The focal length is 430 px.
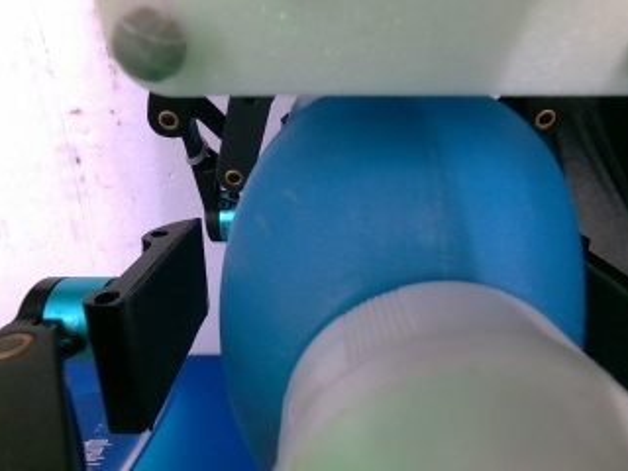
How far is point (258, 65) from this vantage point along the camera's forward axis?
4.9 cm

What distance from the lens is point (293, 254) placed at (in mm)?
63

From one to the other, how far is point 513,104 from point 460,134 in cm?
6.4

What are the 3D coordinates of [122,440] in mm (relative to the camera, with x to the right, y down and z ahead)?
(-111, 119, 247)

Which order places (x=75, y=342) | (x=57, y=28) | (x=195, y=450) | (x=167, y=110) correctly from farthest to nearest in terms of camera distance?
(x=57, y=28), (x=195, y=450), (x=167, y=110), (x=75, y=342)

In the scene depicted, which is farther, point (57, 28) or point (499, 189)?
point (57, 28)

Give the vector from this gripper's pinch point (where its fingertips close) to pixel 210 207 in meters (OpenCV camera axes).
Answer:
(-0.044, -0.015, 0.023)

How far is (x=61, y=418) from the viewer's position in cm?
5.5

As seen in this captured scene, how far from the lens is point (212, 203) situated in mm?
134

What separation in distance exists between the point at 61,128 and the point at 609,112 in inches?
16.39

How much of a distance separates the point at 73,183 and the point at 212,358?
161mm

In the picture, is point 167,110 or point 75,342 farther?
point 167,110

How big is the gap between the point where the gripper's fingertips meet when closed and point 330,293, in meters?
0.05

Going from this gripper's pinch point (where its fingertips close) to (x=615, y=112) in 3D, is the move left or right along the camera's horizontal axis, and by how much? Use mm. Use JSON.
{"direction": "right", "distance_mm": 233}

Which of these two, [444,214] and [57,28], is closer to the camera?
[444,214]

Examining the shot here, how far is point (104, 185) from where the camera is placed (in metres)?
0.29

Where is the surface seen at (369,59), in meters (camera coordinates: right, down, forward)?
(0.006, -0.019, 0.046)

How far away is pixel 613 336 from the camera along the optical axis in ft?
0.27

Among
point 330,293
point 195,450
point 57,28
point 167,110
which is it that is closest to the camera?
point 330,293

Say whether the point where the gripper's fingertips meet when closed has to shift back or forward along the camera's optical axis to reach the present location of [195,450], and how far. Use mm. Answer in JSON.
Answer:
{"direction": "forward", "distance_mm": 127}

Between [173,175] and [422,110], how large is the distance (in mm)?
252

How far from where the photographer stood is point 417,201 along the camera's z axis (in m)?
0.07

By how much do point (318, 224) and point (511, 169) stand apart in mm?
33

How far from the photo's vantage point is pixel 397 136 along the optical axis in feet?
0.22

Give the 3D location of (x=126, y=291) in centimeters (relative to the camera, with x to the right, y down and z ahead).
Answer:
(-3.5, 1.0, 7.9)

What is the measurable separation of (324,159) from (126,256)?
0.28 meters

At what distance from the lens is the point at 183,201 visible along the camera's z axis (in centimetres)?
29.7
